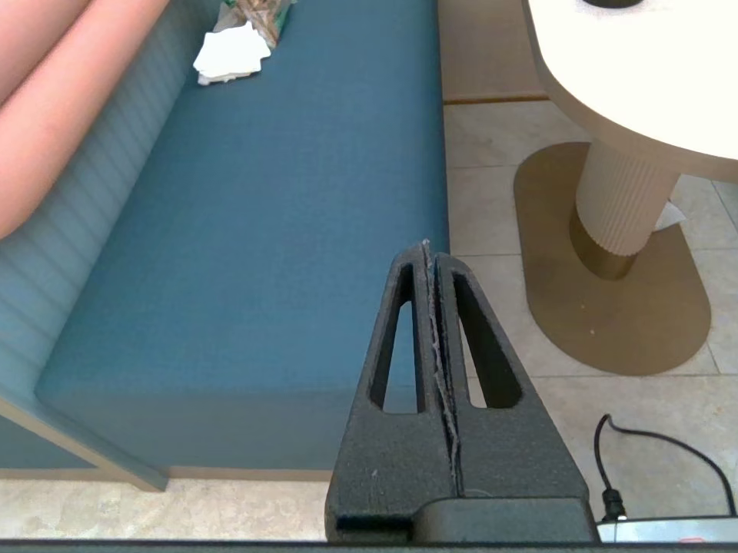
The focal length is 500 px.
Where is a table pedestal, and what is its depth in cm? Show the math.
Pixel: (616, 298)
Edges: (525, 278), (685, 240)
Apparent size = √((685 - 525)² + (278 - 240)²) = 164 px
Real size ≈ 39.0 cm
Distance = focal length · real size / apparent size = 500 · 39.0 / 164 = 118.9 cm
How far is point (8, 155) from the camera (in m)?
0.55
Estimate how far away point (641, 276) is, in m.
1.11
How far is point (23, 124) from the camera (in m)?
0.57
